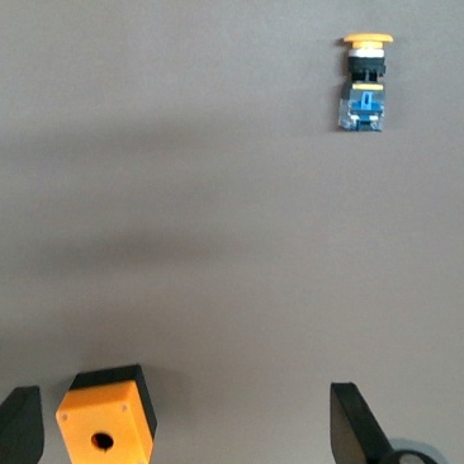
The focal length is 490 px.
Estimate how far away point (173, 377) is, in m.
0.510
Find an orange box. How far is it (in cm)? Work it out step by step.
Position in the image: (107, 418)
Edges: (61, 430), (153, 415)
Size in the image = sqrt((153 - 61)**2 + (430 - 415)**2) = 93 px
Actual size ~ 9.1 cm
Depth = focal length * actual size / size in the image = 490 * 9.1 / 93 = 47.9 cm
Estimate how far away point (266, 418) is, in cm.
51.9
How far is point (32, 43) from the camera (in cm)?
42.5
